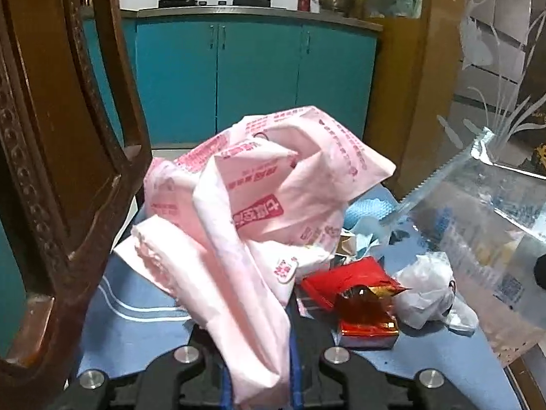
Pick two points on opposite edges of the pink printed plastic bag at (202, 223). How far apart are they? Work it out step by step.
True span ≈ 6.9 cm
Endpoints: (145, 196), (308, 273)
Apparent span = √((308 - 145)² + (273 - 196)²) = 180 px
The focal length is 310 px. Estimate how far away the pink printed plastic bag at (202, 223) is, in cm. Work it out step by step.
Depth = focal length × true span / apparent span = 310 × 6.9 / 180 = 11.9 cm
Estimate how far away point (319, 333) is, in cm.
9.0
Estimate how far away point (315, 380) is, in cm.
7.0
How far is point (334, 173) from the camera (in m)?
0.112
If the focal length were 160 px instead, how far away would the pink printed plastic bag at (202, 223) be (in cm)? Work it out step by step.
Depth = focal length × true span / apparent span = 160 × 6.9 / 180 = 6.1 cm
